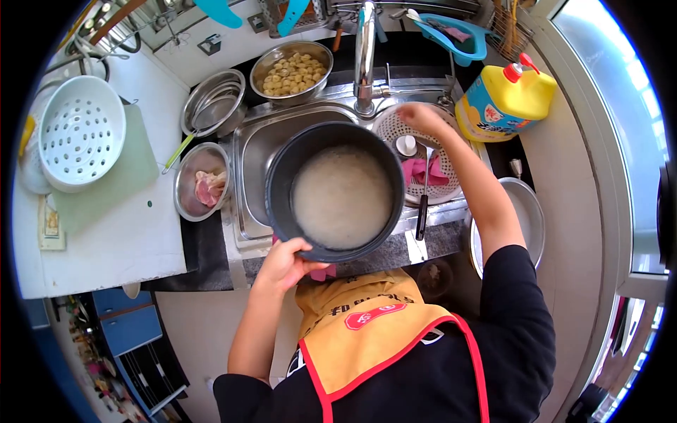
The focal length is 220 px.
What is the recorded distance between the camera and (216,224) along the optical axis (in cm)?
54.5

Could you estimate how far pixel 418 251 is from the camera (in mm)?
520

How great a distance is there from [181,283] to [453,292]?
4.350 feet

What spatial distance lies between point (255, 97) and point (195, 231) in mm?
496

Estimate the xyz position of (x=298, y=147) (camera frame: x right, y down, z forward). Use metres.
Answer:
(-0.097, -0.143, 0.437)

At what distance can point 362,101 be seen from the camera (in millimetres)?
528

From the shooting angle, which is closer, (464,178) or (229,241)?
(464,178)

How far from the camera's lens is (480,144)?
0.56 metres

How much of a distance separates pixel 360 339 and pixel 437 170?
1.760ft

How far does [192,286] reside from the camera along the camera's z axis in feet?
1.72

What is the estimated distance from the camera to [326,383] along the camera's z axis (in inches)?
6.67

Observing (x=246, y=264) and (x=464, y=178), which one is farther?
(x=246, y=264)

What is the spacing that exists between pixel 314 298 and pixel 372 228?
230mm

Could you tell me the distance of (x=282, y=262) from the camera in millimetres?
312

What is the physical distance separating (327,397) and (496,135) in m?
0.65

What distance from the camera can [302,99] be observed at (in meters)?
0.54

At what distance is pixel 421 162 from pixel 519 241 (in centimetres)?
42.6

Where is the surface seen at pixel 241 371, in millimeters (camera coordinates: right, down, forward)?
(-162, 247, 248)

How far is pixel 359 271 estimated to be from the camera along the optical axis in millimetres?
520

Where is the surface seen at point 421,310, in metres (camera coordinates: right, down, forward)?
(0.093, 0.116, 0.235)
